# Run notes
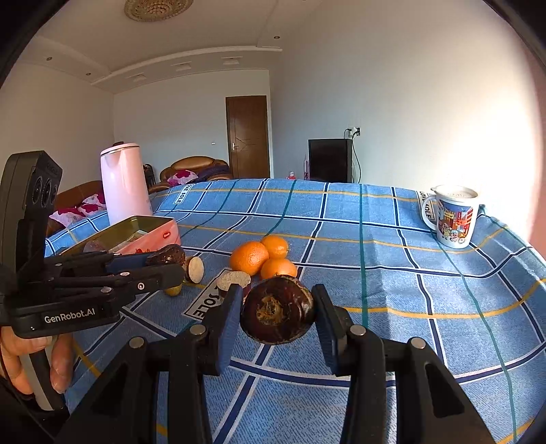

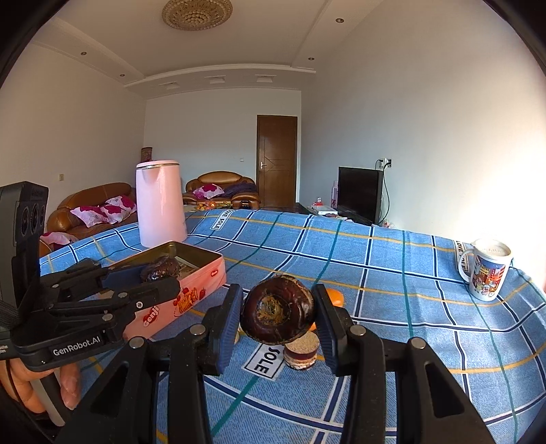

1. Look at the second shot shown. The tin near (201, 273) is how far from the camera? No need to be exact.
approx. 283 mm
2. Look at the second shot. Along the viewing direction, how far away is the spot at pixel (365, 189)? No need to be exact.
approx. 1656 mm
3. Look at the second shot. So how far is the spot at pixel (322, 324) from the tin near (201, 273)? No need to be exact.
approx. 231 mm
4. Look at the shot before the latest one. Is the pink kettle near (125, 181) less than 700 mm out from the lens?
yes
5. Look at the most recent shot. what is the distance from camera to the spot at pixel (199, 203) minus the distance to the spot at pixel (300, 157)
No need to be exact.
approx. -1345 mm
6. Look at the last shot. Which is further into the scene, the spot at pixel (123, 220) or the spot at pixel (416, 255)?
the spot at pixel (123, 220)
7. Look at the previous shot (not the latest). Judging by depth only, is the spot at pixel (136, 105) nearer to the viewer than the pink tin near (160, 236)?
no
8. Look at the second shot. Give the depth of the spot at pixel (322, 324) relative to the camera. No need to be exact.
approx. 91 mm
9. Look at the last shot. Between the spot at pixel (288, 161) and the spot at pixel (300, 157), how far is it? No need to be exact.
approx. 282 mm
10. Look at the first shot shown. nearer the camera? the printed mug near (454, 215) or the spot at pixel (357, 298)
the spot at pixel (357, 298)
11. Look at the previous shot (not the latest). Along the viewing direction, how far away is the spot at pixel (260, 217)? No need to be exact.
approx. 430 mm
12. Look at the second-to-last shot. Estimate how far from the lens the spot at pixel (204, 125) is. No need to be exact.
approx. 3728 mm
